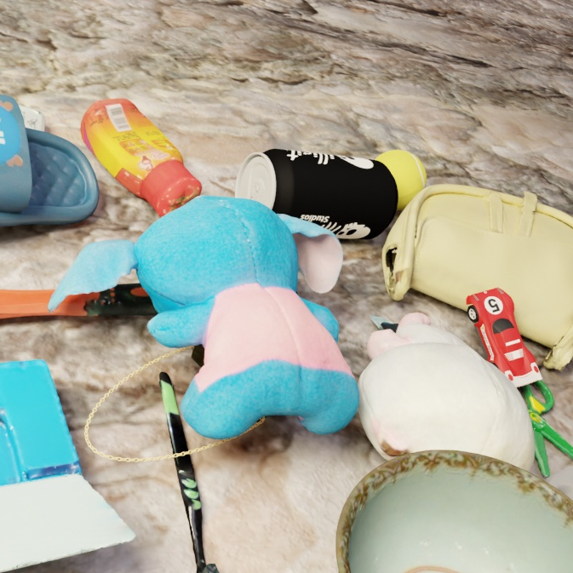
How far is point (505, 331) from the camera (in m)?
0.68
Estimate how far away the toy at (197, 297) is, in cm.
54.0
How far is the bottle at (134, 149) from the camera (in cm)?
72.3
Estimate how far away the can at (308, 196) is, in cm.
75.7
